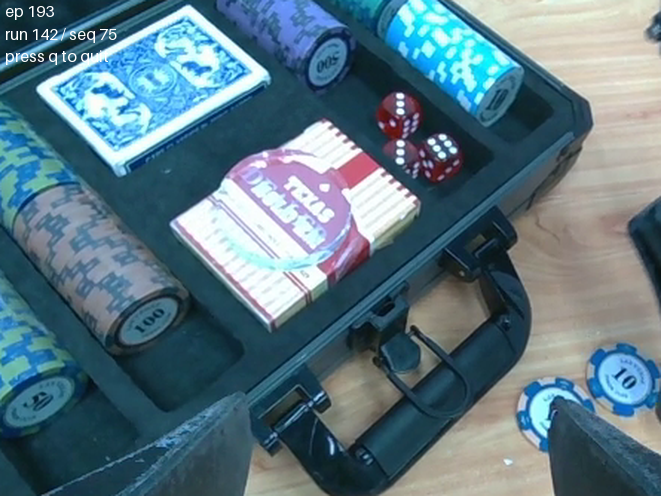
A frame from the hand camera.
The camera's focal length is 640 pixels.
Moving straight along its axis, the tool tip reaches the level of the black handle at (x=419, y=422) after 7 cm.
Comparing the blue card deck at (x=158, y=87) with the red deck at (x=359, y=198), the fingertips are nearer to the red deck.
